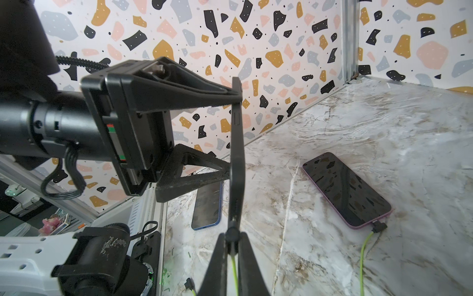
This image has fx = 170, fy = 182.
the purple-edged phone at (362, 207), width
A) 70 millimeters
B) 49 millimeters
A) 70 millimeters
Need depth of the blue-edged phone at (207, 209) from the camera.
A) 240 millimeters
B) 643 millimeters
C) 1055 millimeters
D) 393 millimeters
D) 393 millimeters
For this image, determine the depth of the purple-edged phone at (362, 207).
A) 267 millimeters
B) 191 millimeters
A) 267 millimeters
